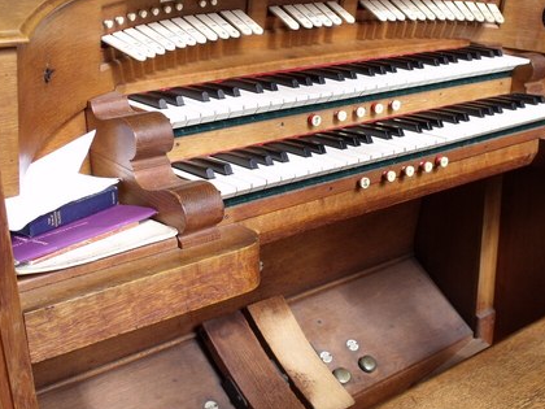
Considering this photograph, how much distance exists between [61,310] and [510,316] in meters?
2.03

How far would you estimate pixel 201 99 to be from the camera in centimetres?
174

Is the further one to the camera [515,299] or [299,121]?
[515,299]

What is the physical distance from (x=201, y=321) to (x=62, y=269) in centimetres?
93

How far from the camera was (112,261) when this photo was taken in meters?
1.39

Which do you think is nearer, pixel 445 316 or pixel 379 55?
pixel 379 55

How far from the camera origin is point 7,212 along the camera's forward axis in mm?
1294

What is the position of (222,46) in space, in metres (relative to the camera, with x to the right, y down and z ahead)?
(-0.12, -0.38, 1.95)

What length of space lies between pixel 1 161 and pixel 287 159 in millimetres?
645

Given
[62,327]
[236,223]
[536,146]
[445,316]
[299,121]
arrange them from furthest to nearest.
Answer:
1. [445,316]
2. [536,146]
3. [299,121]
4. [236,223]
5. [62,327]

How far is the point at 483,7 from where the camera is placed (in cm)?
242

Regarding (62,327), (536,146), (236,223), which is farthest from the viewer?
(536,146)

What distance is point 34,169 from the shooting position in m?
1.50

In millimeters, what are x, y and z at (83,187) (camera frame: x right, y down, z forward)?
(-333, -30, 1464)

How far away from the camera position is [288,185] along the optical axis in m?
1.72

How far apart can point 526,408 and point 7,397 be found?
897 mm

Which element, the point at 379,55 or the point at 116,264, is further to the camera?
the point at 379,55

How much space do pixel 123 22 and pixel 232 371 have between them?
0.97 metres

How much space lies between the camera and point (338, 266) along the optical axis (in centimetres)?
259

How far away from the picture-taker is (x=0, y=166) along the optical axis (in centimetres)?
127

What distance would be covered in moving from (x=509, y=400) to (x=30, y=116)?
3.32ft

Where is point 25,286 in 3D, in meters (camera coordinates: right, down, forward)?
(-0.39, 0.13, 1.32)

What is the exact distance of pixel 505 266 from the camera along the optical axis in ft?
9.47
